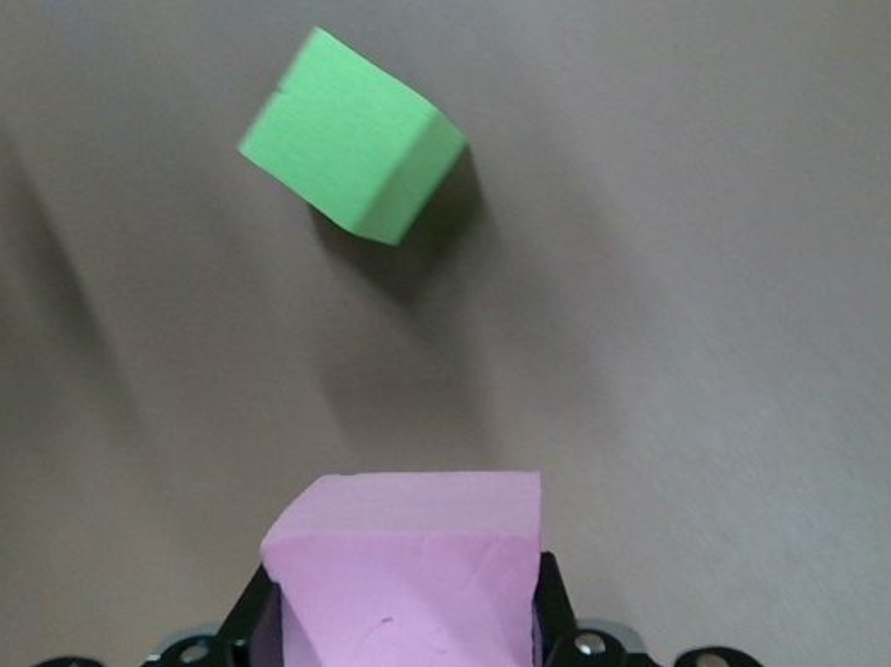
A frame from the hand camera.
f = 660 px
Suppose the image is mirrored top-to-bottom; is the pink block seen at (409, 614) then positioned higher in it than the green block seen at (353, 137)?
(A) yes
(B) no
A
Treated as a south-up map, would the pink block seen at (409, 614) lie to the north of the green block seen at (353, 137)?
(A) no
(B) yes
B
